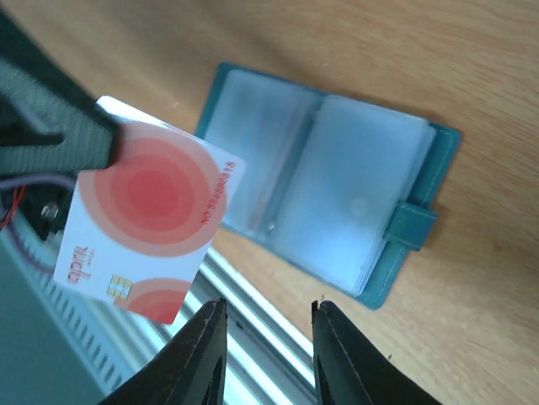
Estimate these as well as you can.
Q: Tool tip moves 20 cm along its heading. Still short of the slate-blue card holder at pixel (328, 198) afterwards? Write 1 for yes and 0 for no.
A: 0
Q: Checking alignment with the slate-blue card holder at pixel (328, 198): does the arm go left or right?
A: right
